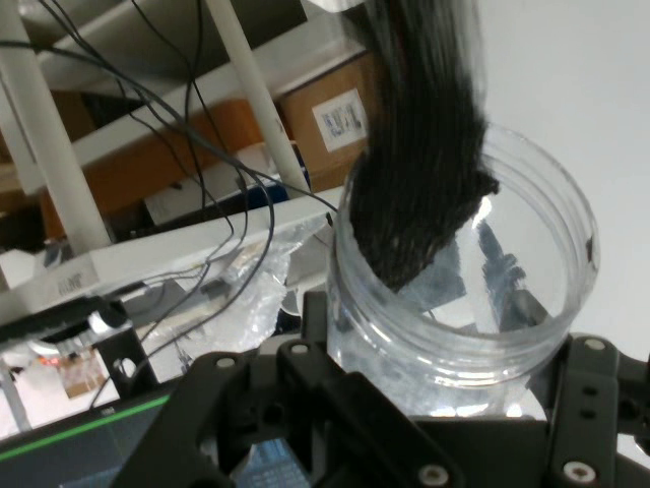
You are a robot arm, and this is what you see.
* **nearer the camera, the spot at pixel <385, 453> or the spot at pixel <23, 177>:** The spot at pixel <385, 453>
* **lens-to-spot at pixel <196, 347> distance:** 1.90 m
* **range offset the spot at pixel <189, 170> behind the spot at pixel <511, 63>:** 0.26 m
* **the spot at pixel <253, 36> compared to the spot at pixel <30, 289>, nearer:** The spot at pixel <30, 289>
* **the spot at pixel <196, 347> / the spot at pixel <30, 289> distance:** 1.30 m
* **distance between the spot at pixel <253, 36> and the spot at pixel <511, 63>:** 0.58 m
